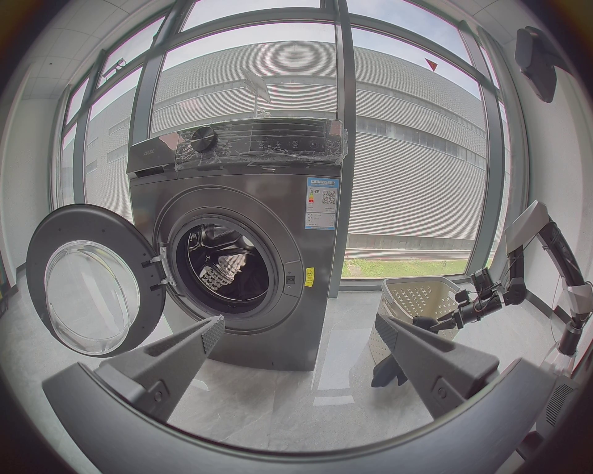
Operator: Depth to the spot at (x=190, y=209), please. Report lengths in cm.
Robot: 35.2
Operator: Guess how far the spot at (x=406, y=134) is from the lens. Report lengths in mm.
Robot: 786
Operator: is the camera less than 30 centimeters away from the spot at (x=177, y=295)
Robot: no
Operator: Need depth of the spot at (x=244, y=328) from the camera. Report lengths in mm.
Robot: 456
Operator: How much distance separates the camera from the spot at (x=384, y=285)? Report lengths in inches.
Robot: 22.0
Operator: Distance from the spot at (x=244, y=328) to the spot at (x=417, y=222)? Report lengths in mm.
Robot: 1207
